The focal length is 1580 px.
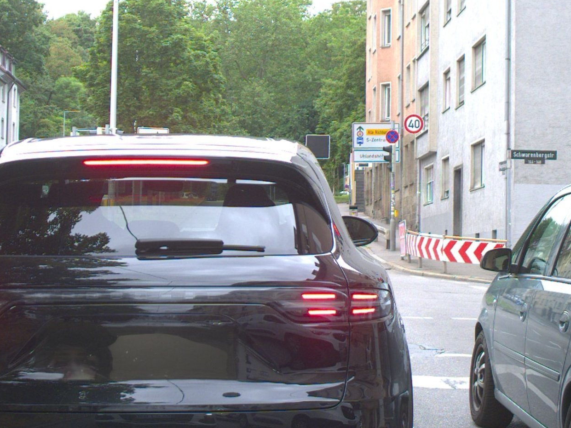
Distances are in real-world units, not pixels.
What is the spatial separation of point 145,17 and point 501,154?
2536cm

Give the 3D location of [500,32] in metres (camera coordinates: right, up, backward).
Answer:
(5.43, 4.55, -40.00)

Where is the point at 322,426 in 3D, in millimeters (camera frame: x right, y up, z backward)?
(125, -710, -5319)

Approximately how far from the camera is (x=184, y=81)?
2451 inches

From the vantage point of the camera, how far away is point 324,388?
5232 millimetres

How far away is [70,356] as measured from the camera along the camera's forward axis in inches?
205

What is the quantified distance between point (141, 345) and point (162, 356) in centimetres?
9

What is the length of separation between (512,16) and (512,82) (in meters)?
1.64

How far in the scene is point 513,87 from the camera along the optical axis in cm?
3738

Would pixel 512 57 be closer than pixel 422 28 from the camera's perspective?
Yes

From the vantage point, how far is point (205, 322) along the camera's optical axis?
5155 mm

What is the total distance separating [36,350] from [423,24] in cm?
5022

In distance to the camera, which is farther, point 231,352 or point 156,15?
point 156,15

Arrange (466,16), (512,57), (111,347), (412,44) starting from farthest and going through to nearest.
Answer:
(412,44)
(466,16)
(512,57)
(111,347)

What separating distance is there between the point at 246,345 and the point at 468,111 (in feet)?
137

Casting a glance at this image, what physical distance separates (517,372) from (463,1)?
126 ft

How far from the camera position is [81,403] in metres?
5.21

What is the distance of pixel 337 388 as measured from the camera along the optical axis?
5.22m

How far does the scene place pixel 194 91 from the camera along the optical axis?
61.3m

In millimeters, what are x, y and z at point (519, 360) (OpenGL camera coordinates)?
(1343, -837, -9125)

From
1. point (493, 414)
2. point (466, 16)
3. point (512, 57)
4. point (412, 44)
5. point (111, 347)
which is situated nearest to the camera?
point (111, 347)

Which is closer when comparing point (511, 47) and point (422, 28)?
point (511, 47)

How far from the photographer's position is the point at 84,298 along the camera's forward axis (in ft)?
17.2
